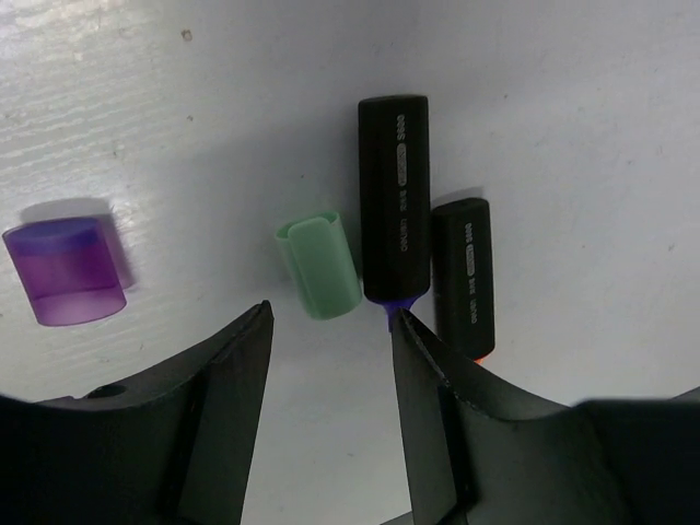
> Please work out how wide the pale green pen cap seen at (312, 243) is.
0.9 inches
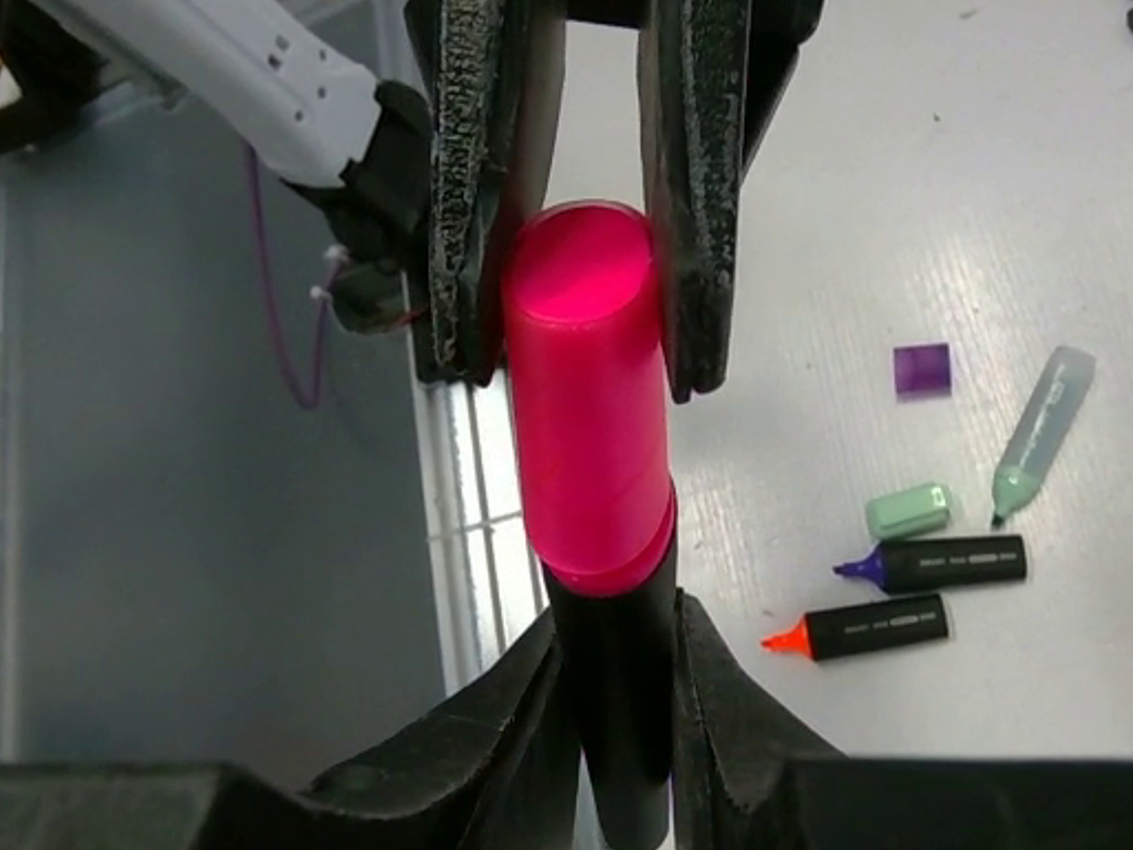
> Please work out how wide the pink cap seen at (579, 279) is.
0.6 inches
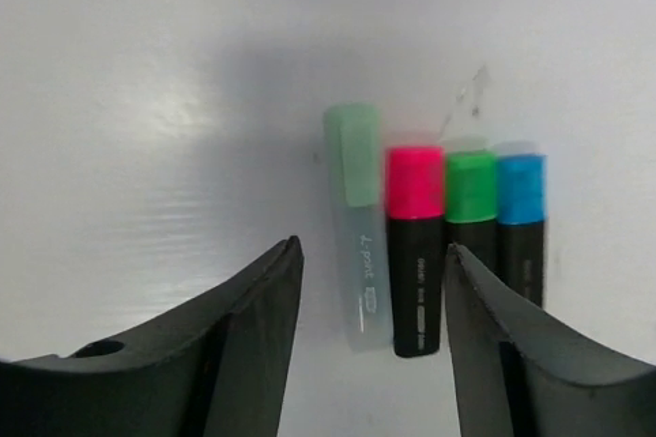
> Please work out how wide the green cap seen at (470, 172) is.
1.0 inches
